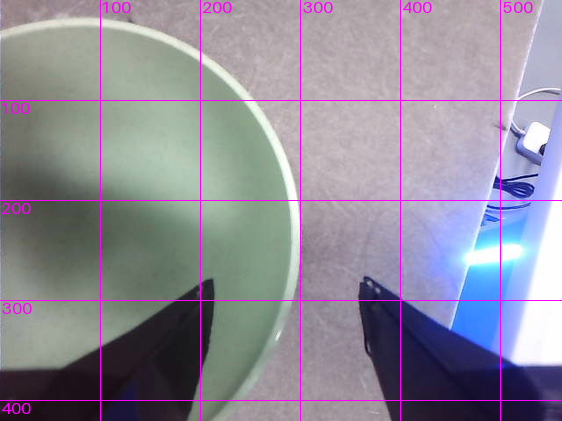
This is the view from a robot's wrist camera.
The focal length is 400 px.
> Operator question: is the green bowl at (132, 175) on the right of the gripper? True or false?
False
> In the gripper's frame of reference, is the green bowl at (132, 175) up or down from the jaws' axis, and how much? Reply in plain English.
It's 0.5 in up.
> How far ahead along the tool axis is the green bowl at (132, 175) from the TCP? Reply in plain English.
3.9 in.
